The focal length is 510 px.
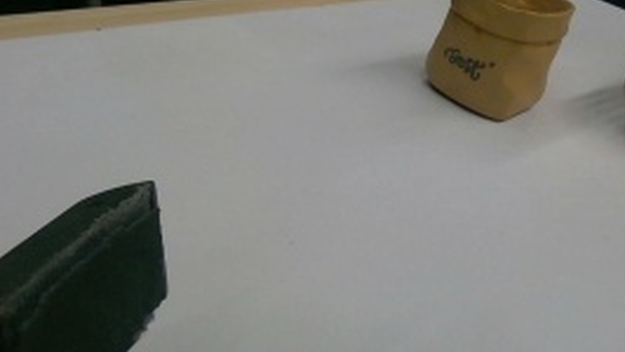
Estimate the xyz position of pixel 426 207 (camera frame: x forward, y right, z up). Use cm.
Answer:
(26.1, 6.0, -1.6)

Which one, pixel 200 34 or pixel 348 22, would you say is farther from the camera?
pixel 348 22

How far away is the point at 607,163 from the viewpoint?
0.31 metres

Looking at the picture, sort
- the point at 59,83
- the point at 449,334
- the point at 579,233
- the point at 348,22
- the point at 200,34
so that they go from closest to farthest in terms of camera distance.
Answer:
the point at 449,334
the point at 579,233
the point at 59,83
the point at 200,34
the point at 348,22

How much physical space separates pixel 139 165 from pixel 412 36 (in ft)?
0.91

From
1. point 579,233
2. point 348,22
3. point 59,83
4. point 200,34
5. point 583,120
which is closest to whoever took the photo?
point 579,233

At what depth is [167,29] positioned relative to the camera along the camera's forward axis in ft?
1.31

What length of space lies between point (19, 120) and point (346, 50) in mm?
229

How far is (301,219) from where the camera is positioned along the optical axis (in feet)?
0.81

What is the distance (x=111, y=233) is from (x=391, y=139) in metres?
0.25

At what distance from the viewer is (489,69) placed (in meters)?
0.32

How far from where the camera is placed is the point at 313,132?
1.007 feet

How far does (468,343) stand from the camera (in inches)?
7.75

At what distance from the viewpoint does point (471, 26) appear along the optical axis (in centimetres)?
31.7

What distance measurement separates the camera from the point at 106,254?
2.92 inches

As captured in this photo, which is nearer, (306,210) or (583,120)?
(306,210)

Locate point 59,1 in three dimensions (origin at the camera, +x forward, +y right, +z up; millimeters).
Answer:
(1410, -661, 464)

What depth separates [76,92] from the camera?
0.31 metres

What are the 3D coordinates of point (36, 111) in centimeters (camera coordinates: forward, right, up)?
(29.6, -15.0, 3.6)

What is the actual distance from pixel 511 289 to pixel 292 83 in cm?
20.1

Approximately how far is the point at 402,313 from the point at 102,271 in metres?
0.15

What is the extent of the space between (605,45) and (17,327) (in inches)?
22.02

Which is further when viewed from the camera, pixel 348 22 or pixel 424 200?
pixel 348 22
